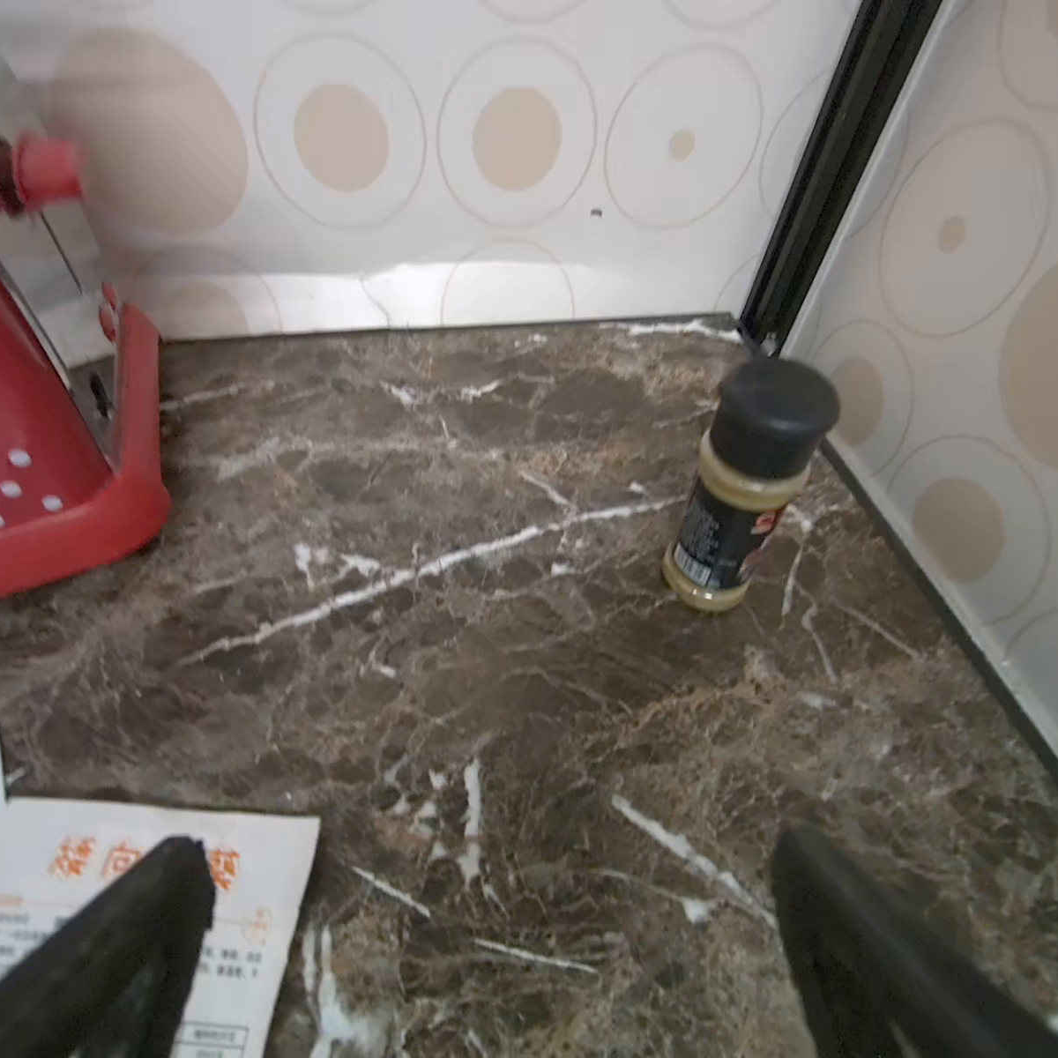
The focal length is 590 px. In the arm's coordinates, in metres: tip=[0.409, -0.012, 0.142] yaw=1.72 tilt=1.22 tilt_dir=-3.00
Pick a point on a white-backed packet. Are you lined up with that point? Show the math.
White-backed packet: at (249, 874)
Spot straight below the gripper: (478, 987)
Offset right in the picture ≈ -0.077 m
Offset up in the picture ≈ 0.026 m
Picture right, in the arm's axes = (cos(yaw), sin(yaw)) = (cos(1.72), sin(1.72)) = (-0.149, 0.989)
Picture up, in the arm's axes = (-sin(yaw), cos(yaw)) = (-0.989, -0.149)
Move = offset right × picture right + offset up × picture up = -0.077 × (-0.149, 0.989) + 0.026 × (-0.989, -0.149) = (-0.014, -0.080) m
New position = tip + move = (0.409, -0.012) + (-0.014, -0.080) = (0.395, -0.092) m
Length of the move = √((-0.014)² + (-0.080)²) = 0.081 m
Lined up (within 0.02 m)? 0.081 ≥ 0.02, so no
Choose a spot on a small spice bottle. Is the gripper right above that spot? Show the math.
Small spice bottle: at (743, 485)
Spot straight below the gripper: (478, 987)
Offset right in the picture ≈ 0.095 m
Offset up in the picture ≈ 0.134 m
Picture right, in the arm's axes = (cos(yaw), sin(yaw)) = (cos(1.72), sin(1.72)) = (-0.149, 0.989)
Picture up, in the arm's axes = (-sin(yaw), cos(yaw)) = (-0.989, -0.149)
Move = offset right × picture right + offset up × picture up = 0.095 × (-0.149, 0.989) + 0.134 × (-0.989, -0.149) = (-0.147, 0.074) m
New position = tip + move = (0.409, -0.012) + (-0.147, 0.074) = (0.262, 0.062) m
Length of the move = √((-0.147)² + 0.074²) = 0.165 m
Lined up (within 0.02 m)? 0.165 ≥ 0.02, so no
